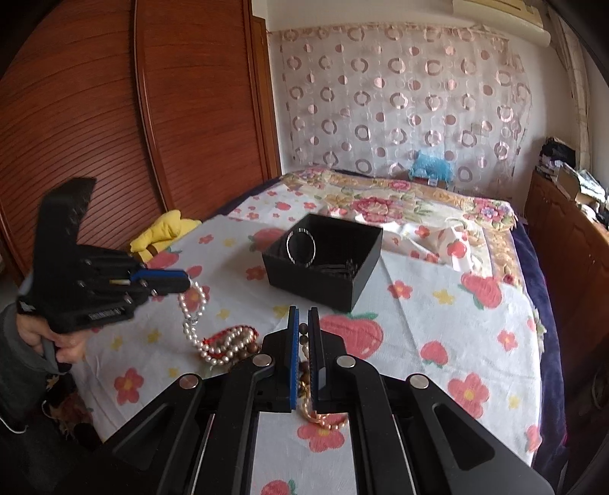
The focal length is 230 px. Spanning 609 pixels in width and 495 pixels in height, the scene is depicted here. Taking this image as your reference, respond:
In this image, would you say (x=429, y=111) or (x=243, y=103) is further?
(x=429, y=111)

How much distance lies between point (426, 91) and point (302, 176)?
129.6 cm

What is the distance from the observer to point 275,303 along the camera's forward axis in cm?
30.7

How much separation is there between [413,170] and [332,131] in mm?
817

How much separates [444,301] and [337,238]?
191 millimetres

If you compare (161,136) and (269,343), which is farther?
(161,136)

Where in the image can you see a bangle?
(301, 245)

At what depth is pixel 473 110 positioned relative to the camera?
3.982ft

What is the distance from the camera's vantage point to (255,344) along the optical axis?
0.236 meters

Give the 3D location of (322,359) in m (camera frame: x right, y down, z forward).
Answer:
(0.007, 0.038, 0.081)

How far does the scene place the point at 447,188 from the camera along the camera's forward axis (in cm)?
159.7

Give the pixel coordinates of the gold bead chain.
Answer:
[324, 417]

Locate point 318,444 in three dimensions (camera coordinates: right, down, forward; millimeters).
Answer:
(13, 167, 159)

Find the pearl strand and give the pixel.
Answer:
(188, 328)

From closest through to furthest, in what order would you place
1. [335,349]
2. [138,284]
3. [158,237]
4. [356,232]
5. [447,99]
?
1. [335,349]
2. [138,284]
3. [356,232]
4. [158,237]
5. [447,99]

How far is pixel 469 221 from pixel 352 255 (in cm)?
96.2

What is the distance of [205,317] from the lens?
0.293m

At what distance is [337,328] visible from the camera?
10.46 inches

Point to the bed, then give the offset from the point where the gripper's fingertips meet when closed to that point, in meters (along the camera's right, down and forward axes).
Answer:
(438, 324), offset (0.166, 0.047, 0.118)

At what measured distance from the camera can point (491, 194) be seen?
147.8 centimetres

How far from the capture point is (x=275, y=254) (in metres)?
0.325
